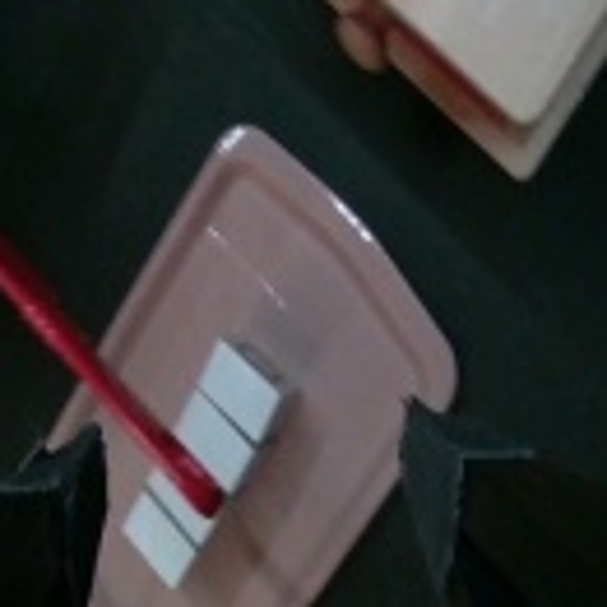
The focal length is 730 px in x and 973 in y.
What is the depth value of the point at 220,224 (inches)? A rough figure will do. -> I'd say 15 inches.
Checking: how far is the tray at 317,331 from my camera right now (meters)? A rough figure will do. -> Roughly 0.36 meters from the viewpoint.
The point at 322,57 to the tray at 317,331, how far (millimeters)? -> approx 101 millimeters
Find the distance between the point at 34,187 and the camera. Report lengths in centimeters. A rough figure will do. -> It's roughly 41 centimeters from the lens.
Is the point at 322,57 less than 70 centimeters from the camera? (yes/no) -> Yes.
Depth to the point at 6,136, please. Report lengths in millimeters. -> Roughly 418 millimeters.
